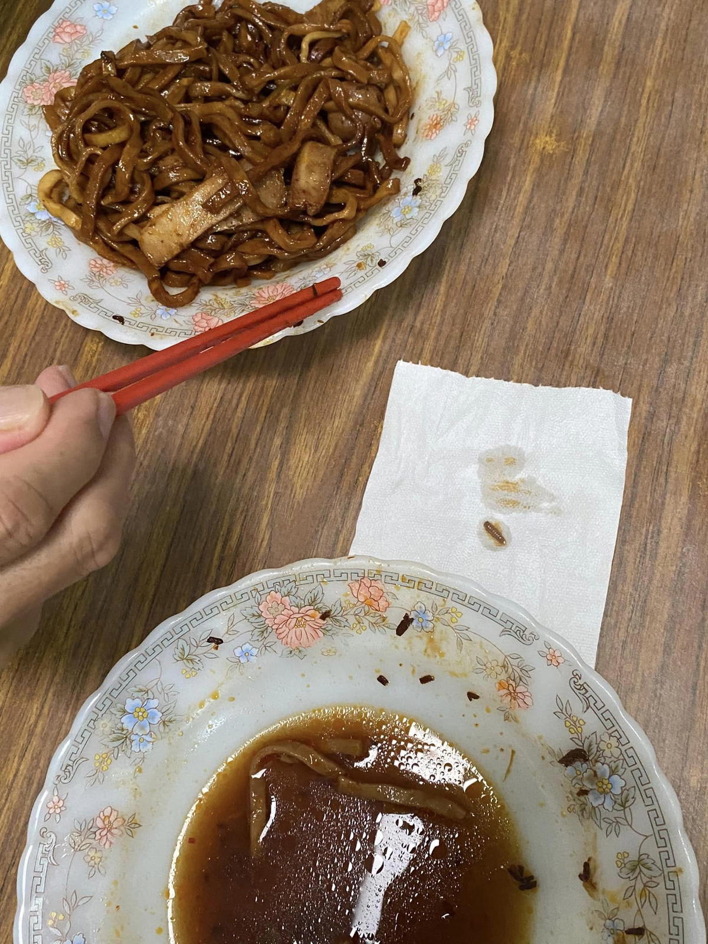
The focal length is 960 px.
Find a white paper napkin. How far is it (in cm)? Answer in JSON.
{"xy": [504, 489], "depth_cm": 44.4}
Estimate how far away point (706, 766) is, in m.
0.405
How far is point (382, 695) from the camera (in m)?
0.431
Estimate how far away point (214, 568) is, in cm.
45.7
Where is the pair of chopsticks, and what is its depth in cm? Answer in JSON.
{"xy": [209, 347], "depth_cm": 41.2}
